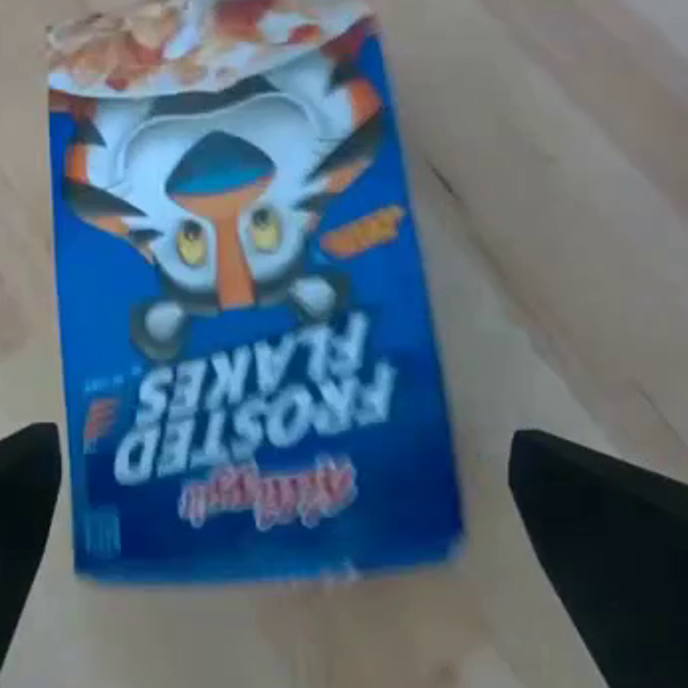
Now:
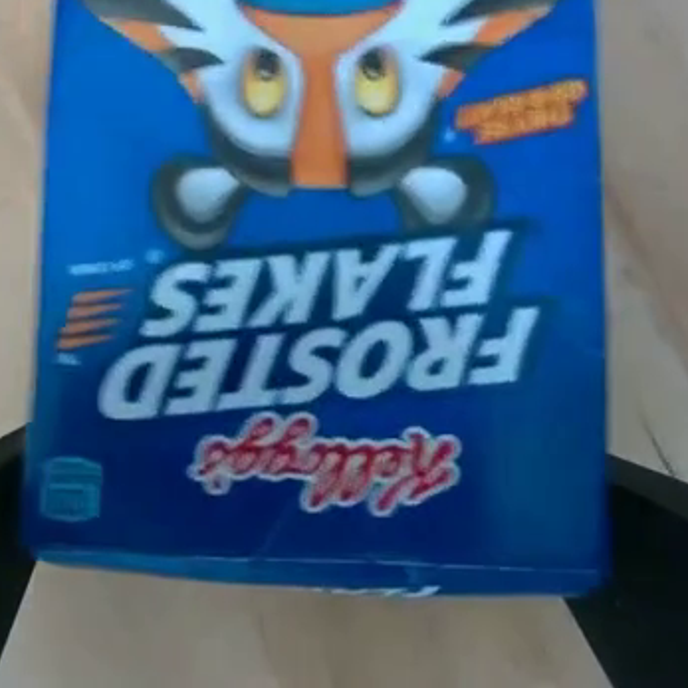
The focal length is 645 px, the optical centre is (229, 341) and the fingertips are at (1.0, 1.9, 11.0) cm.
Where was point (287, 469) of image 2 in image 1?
[243, 503]
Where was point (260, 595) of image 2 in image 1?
[257, 597]
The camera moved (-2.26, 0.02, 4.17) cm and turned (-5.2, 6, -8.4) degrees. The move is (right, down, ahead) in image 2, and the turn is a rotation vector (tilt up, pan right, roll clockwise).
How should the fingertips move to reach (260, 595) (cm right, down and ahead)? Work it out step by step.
Same point in image 1: (257, 597)
Lens distortion: small
Without the rotation = (257, 597) rotated by (5.2, -6, 8.4) degrees = (157, 529)
Shift in x = 157 - 260 = -103 px
Pixels from centre = 157 - 229 = -72 px
Depth = (focal length * move right - pixels from centre * move ahead) / shift = (645 * (-2.26) - (-72) * 4.17) / (-103) = (-1457.7 - (-300.24)) / (-103) = -1157.46 / (-103) = 11.2 cm
Right of the camera = (x - centre x) * depth / focal length = (260 - 229) * 11.2 / 645 = 0.5 cm
Down from the camera = (y - centre y) * depth / focal length = (595 - 341) * 11.2 / 645 = 4.4 cm
Offset = (right, down, depth) - fingertips = (0.5, 4.4, 11.2) - (1.0, 1.9, 11.0) = (-0.5, 2.5, 0.2) cm
If I closed now, would that point be between the fingertips? no
